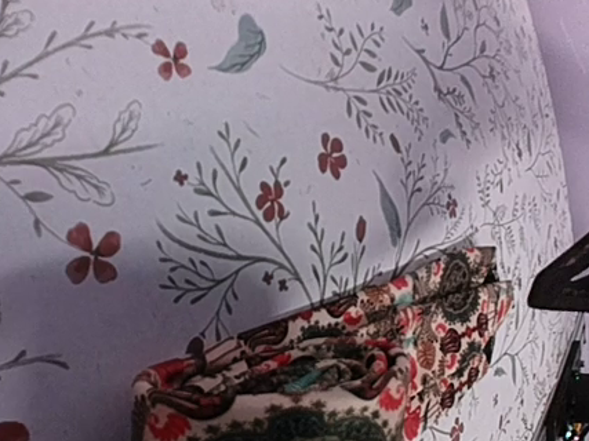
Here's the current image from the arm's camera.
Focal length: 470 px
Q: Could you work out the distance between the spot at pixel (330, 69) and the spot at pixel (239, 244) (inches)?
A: Measured in 3D, the distance from the spot at pixel (330, 69) to the spot at pixel (239, 244) is 3.2 inches.
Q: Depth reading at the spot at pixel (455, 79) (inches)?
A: In this image, the depth of the spot at pixel (455, 79) is roughly 10.6 inches.
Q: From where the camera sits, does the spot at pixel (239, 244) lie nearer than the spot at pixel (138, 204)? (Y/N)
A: N
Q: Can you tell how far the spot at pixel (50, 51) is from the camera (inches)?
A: From the lens, the spot at pixel (50, 51) is about 3.6 inches away.
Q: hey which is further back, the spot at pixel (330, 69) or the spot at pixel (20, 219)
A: In this photo, of the spot at pixel (330, 69) and the spot at pixel (20, 219), the more distant one is the spot at pixel (330, 69).
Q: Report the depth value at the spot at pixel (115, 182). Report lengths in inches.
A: The spot at pixel (115, 182) sits 4.0 inches from the camera.
